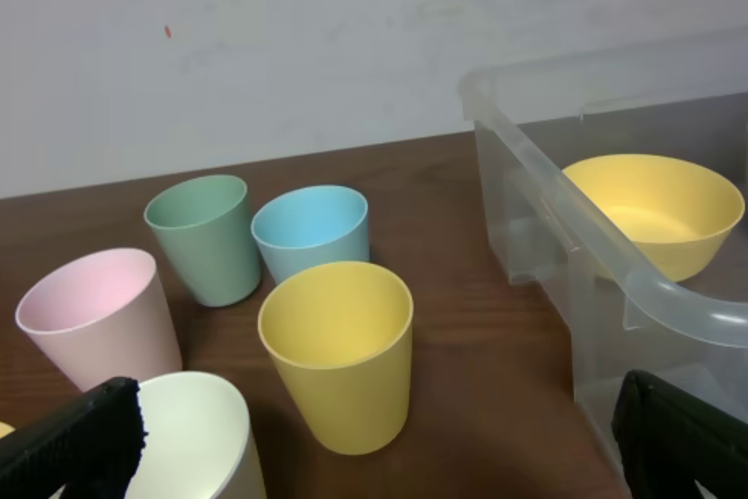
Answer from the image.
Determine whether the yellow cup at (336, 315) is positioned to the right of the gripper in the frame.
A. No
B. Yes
A. No

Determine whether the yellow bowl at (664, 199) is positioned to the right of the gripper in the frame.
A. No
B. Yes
B. Yes

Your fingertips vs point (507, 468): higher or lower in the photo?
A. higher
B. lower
A. higher

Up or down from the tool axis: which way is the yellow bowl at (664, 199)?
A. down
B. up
A. down

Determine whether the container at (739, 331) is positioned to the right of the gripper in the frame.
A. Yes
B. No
A. Yes

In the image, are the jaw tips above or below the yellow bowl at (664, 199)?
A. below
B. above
A. below

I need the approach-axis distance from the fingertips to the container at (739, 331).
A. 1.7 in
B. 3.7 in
A. 1.7 in

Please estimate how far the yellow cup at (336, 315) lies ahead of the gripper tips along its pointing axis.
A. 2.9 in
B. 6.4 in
B. 6.4 in

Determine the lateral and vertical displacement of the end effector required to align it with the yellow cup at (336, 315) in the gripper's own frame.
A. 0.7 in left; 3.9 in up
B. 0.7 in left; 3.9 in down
B. 0.7 in left; 3.9 in down

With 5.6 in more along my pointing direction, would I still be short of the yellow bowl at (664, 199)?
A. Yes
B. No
A. Yes

